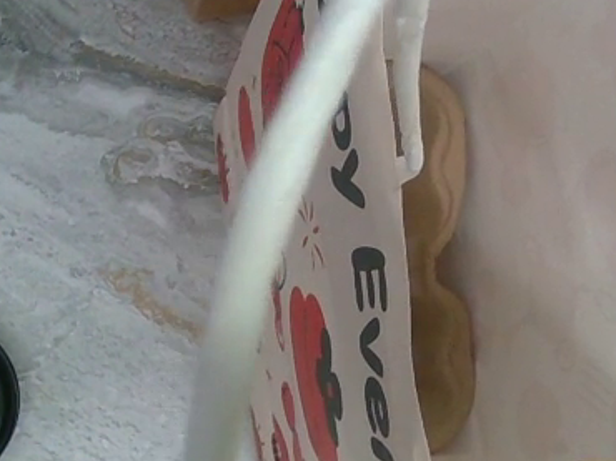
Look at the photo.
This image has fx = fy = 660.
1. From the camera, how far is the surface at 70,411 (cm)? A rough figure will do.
35 cm.
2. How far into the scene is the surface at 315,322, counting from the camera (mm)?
187 mm.
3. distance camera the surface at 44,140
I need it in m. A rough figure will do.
0.36 m.
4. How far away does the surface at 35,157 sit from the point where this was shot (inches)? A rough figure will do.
14 in.
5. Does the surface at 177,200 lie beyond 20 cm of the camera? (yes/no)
Yes.
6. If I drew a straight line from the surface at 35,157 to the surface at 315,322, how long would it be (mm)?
227 mm.
